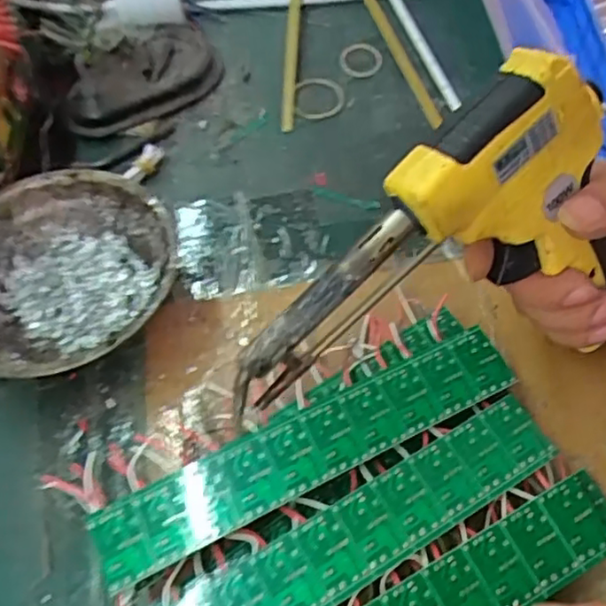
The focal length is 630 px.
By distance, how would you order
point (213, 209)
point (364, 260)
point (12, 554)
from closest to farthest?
point (364, 260)
point (12, 554)
point (213, 209)

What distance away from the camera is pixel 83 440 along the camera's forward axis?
1.167 feet

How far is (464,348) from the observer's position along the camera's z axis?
30.9 cm

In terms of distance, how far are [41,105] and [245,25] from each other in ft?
0.53

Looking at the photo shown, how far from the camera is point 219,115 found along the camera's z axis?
1.557 feet

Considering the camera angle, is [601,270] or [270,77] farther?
[270,77]

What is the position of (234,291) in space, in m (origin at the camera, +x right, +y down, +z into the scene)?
(-0.037, -0.004, 0.394)

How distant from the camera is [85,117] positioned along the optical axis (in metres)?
0.47

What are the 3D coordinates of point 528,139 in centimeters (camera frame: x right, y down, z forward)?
(8.7, -6.2, 24.1)

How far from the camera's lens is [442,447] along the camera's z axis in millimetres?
283

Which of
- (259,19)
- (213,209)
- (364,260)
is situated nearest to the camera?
(364,260)

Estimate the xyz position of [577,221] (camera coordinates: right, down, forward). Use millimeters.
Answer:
(112, -34, 248)

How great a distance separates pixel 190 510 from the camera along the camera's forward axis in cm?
28.6

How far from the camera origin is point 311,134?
45.9 centimetres

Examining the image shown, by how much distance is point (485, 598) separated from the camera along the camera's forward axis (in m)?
0.24

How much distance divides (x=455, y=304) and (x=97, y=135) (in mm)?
268

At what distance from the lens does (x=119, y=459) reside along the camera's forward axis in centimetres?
31.9

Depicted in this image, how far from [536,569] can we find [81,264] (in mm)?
303

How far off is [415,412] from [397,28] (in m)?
0.33

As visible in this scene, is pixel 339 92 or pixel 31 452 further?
pixel 339 92

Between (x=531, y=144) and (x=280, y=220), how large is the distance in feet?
0.67

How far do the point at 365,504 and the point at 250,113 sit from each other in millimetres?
301

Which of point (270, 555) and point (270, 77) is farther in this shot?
point (270, 77)
